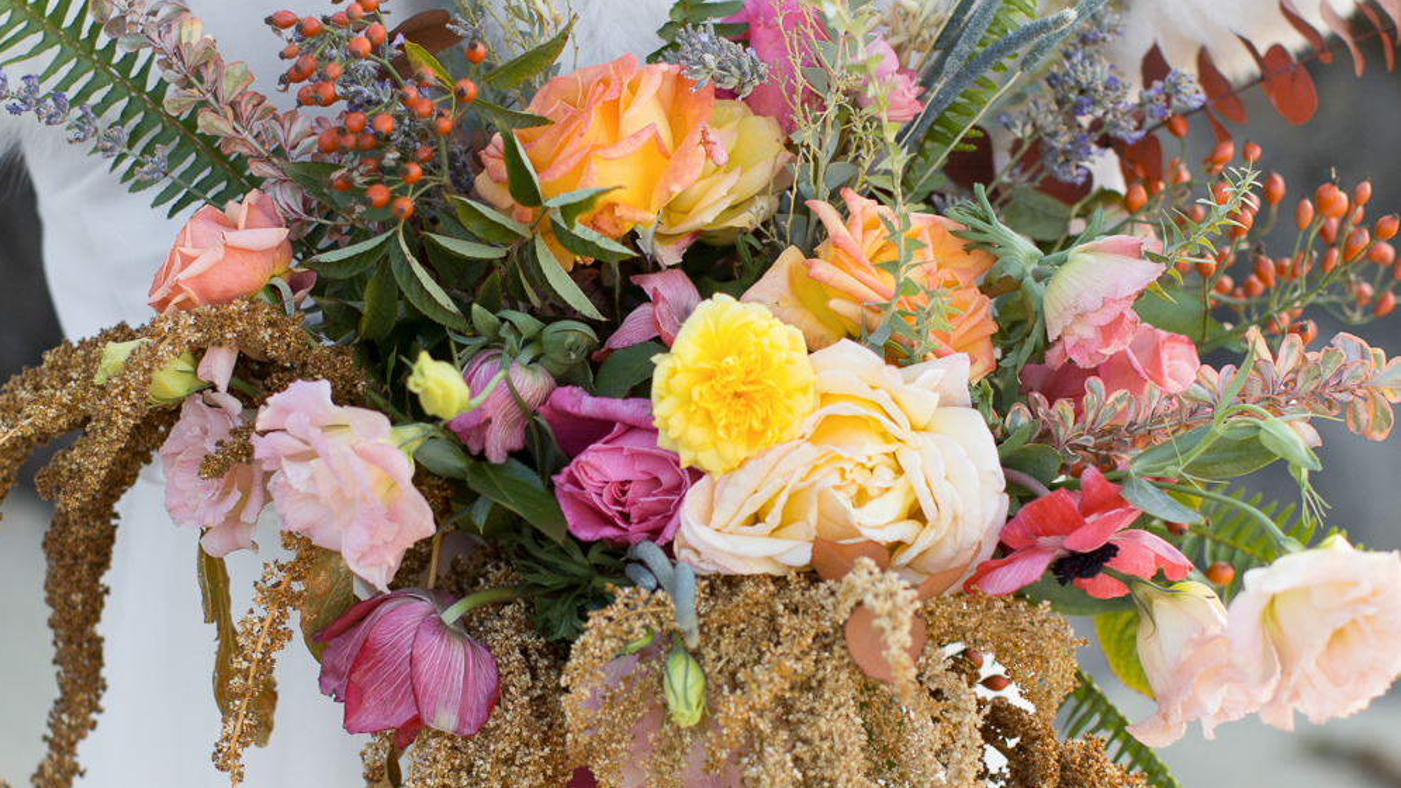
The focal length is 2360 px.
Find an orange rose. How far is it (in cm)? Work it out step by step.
Pixel: (872, 282)
Edges: (774, 265), (990, 301)
Apparent size = sqrt((990 - 774)^2 + (301 - 265)^2) = 219 px
Actual size: about 7.4 cm
Distance = focal length * actual size / apparent size = 2360 * 7.4 / 219 = 79.7 cm
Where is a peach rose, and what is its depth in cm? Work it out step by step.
Pixel: (861, 479)
Edges: (680, 534), (992, 439)
Apparent size = sqrt((992 - 680)^2 + (534 - 439)^2) = 326 px
Actual size: about 10.4 cm
Distance = focal length * actual size / apparent size = 2360 * 10.4 / 326 = 75.3 cm
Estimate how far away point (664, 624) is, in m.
0.755
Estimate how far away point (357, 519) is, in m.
0.767
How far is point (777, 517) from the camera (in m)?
0.750
